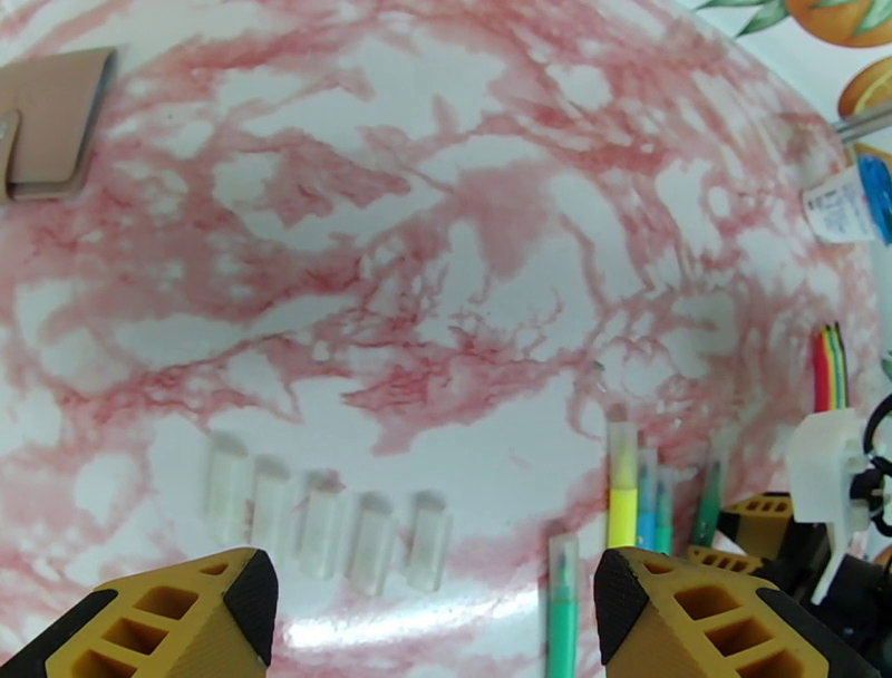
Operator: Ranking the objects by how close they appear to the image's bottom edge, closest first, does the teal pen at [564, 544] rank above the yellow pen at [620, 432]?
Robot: Yes.
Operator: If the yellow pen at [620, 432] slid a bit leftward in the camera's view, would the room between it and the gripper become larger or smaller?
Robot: Smaller.
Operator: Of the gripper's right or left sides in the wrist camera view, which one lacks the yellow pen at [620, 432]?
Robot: Left.
